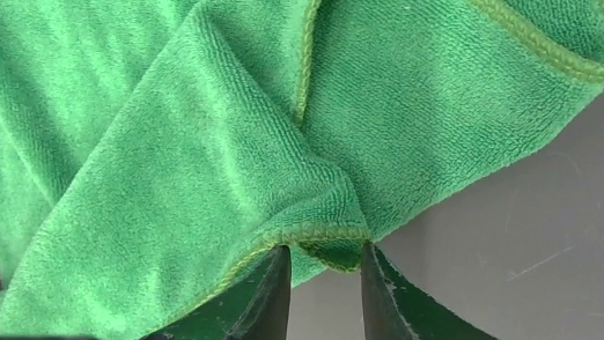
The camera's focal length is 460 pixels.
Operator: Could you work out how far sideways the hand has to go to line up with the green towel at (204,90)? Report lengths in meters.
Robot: left: 0.041 m
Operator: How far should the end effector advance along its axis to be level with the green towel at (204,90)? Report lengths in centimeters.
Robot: 4.5 cm
